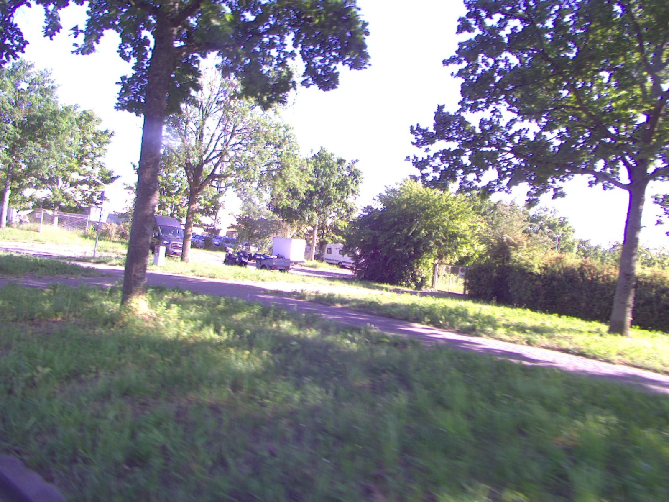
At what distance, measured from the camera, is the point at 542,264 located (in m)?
16.8

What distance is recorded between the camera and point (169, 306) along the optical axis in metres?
7.02

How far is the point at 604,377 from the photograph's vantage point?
19.1 ft

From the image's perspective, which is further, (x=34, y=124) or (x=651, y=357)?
(x=34, y=124)

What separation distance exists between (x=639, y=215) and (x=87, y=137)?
36247 millimetres

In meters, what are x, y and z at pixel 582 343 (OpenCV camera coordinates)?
(4.87, 1.74, 7.91)

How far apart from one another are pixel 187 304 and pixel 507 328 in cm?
659

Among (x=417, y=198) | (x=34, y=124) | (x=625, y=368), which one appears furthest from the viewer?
(x=34, y=124)

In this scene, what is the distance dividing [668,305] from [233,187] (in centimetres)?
1668

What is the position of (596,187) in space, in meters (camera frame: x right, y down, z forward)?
(6.05, -1.42, 9.41)

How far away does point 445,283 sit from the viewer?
27851 millimetres

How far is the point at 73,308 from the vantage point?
5.94 meters

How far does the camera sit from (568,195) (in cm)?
1118

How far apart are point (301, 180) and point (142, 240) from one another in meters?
11.9

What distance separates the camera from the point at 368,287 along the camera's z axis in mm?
19233

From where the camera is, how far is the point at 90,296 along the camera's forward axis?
7.06 m

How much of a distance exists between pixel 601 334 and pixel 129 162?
36.0 m

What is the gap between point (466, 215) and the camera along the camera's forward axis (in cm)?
2073

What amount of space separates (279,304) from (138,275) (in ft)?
12.8

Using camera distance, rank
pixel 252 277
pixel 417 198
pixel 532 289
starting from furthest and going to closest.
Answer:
pixel 417 198 → pixel 532 289 → pixel 252 277

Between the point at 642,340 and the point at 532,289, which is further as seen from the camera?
the point at 532,289

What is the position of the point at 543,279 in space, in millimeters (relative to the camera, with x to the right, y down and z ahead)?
(8412, 1091, 16327)

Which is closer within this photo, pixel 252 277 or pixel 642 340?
pixel 642 340
